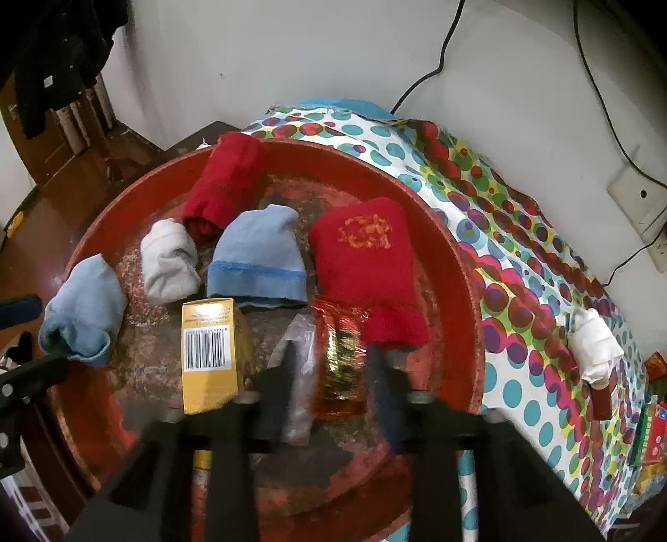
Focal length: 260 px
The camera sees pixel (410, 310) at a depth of 153 mm.
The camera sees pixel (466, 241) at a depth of 221 mm.
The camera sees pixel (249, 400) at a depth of 76 mm.
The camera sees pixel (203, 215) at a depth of 155 mm.
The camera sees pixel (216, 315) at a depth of 120 mm.
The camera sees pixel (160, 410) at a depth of 134 mm.
